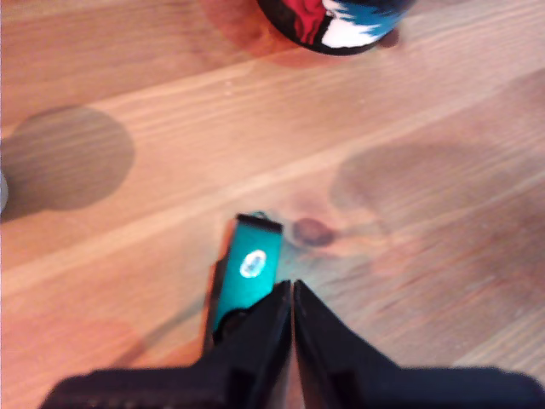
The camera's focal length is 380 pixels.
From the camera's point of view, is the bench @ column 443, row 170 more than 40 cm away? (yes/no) No.
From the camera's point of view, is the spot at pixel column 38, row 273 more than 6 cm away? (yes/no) Yes.
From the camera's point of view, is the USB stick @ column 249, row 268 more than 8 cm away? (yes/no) Yes.
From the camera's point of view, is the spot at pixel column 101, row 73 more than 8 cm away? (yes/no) Yes.
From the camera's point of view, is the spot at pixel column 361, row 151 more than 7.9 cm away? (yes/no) Yes.
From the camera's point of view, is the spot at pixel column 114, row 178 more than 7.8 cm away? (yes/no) Yes.
